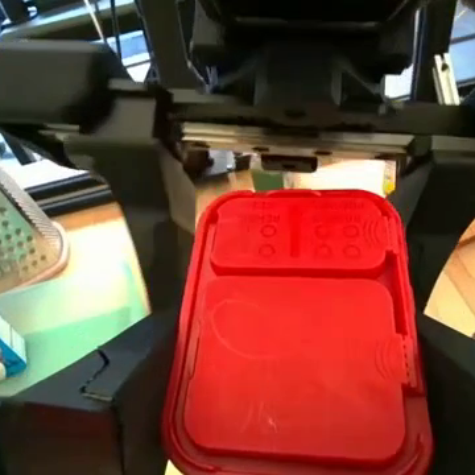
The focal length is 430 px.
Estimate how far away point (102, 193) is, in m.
0.665
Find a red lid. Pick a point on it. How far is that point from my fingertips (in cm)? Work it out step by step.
Where the fingertips would meet: at (280, 316), depth ≈ 11.0 cm
Red lid: at (297, 389), depth ≈ 7.6 cm
Ahead = object depth - fingertip depth = 7.6 - 11.0 = -3.4 cm
Right of the fingertips ≈ 0.0 cm
Down from the fingertips ≈ 0.7 cm
Distance = √(ahead² + right² + down²) = √((-3.4)² + 0.0² + 0.7²) = 3.5 cm
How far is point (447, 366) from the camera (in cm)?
7.3
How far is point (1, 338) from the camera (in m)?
0.441
